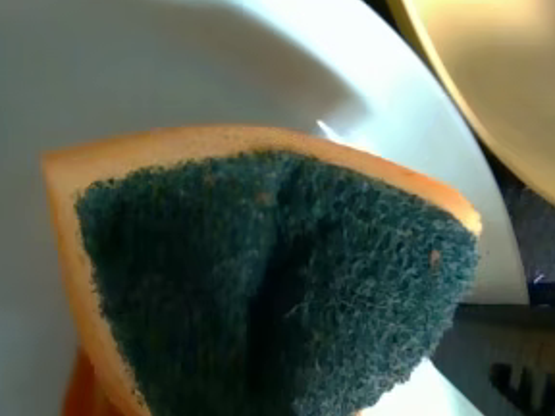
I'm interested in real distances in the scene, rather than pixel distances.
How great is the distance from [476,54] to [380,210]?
86mm

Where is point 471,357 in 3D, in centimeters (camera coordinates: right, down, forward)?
(4.2, 3.2, 13.7)

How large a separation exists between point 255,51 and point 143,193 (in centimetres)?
5.3

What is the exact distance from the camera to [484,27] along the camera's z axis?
14.9cm

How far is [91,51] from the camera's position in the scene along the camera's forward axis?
0.102 m

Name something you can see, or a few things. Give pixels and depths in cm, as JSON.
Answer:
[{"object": "sponge", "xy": [272, 297], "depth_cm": 7.4}]

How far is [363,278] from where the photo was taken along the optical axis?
76 millimetres

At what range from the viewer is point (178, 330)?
0.072 metres

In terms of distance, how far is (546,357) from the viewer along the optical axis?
0.119 m

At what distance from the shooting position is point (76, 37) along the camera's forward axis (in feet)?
0.330

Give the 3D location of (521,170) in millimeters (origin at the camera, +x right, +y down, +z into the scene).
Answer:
(54, -8, 141)

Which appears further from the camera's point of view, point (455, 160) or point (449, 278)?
point (455, 160)

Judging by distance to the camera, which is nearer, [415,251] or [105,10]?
[415,251]

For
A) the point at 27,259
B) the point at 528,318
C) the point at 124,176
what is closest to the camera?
the point at 124,176

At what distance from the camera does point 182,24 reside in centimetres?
10.8

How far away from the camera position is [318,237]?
0.074 metres

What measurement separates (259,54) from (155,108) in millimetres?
22

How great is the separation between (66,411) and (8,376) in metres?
0.012
